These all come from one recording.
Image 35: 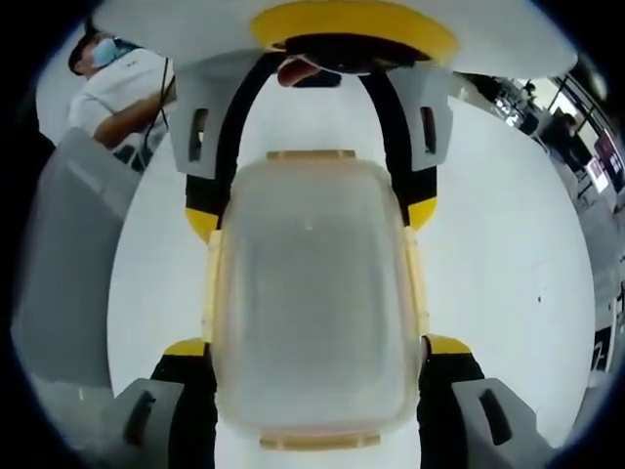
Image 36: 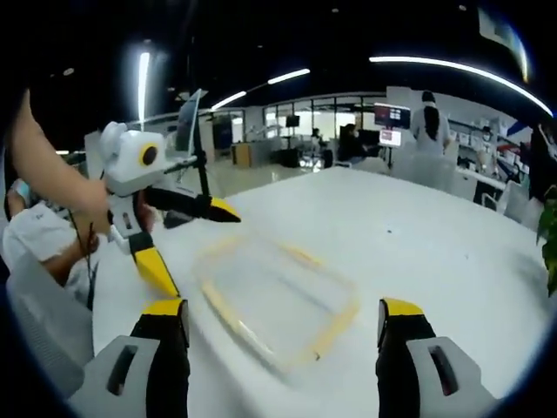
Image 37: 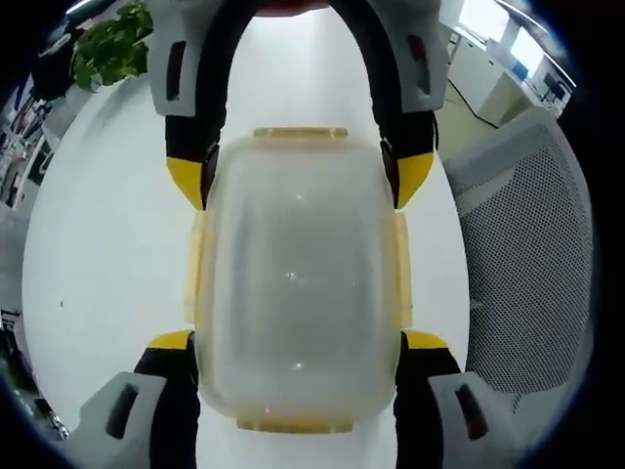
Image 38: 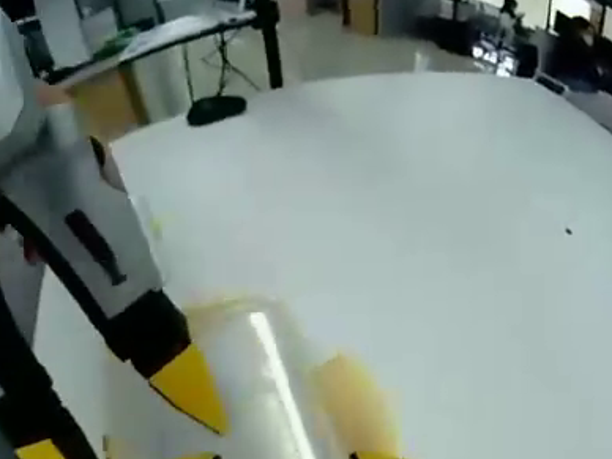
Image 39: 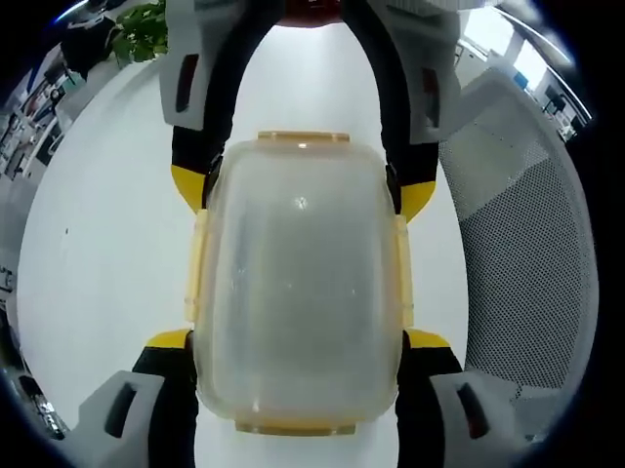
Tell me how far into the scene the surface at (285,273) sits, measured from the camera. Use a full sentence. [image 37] The surface at (285,273) sits 6.2 inches from the camera.
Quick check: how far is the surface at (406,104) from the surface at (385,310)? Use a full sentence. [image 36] A string stretched from the surface at (406,104) to the surface at (385,310) would measure 228.2 inches.
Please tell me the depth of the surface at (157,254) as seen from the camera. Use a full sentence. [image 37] The surface at (157,254) appears at a camera distance of 6.7 inches.
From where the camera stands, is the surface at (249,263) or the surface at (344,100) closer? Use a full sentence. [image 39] For the surface at (249,263) versus the surface at (344,100), closer to the camera is the surface at (249,263).
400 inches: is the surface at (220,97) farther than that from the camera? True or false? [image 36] False.
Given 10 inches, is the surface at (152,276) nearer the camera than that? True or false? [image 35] True.
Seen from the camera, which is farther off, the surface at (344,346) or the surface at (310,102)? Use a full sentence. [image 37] Of the surface at (344,346) and the surface at (310,102), the camera is farther from the surface at (310,102).
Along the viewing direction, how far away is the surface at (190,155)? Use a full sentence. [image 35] Measured from the camera, the surface at (190,155) is 2.9 inches away.
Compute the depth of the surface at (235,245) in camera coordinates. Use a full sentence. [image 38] The surface at (235,245) has a depth from the camera of 12.3 inches.
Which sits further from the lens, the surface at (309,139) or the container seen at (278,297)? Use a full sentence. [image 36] When the container seen at (278,297) and the surface at (309,139) are compared by camera distance, the farther is the surface at (309,139).
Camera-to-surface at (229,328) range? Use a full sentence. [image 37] Seen from the camera, the surface at (229,328) lies at a depth of 5.6 inches.
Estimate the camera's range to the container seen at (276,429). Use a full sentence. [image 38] The distance between the lens and the container seen at (276,429) is 7.5 inches.
